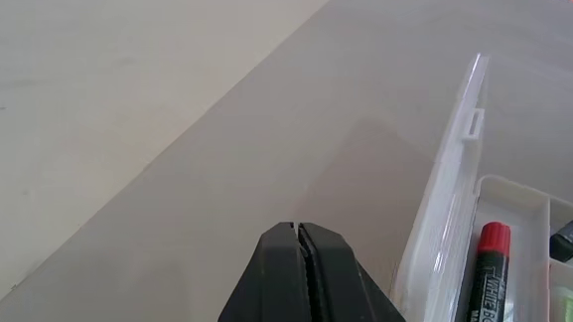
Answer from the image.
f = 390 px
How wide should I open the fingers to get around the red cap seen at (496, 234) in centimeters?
1.6 cm
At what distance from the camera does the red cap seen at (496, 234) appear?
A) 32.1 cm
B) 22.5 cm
B)
